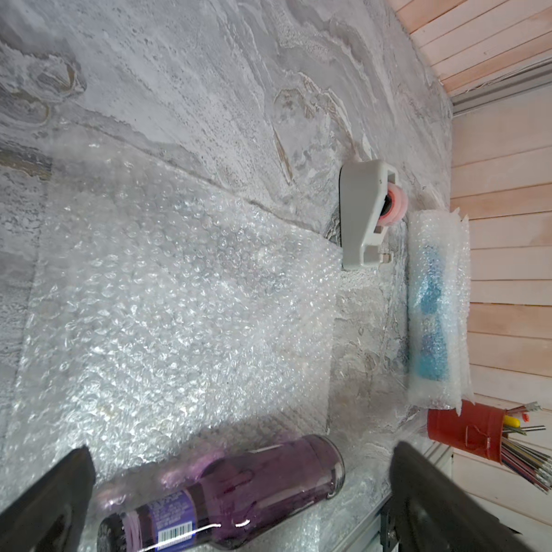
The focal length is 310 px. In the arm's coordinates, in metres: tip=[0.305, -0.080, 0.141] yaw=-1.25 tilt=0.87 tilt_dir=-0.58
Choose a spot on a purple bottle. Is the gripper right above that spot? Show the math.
Purple bottle: at (252, 489)
Going straight down, the gripper lands at: (99, 376)
Offset right in the picture ≈ 0.101 m
Offset up in the picture ≈ -0.092 m
Picture right, in the arm's axes = (cos(yaw), sin(yaw)) = (cos(-1.25), sin(-1.25)) = (0.315, -0.949)
Picture up, in the arm's axes = (-sin(yaw), cos(yaw)) = (0.949, 0.315)
Move = offset right × picture right + offset up × picture up = 0.101 × (0.315, -0.949) + (-0.092) × (0.949, 0.315) = (-0.055, -0.125) m
Goal = tip + move = (0.305, -0.080) + (-0.055, -0.125) = (0.250, -0.205) m
Distance to move = √((-0.055)² + (-0.125)²) = 0.137 m
Lined up (within 0.02 m)? 0.137 ≥ 0.02, so no
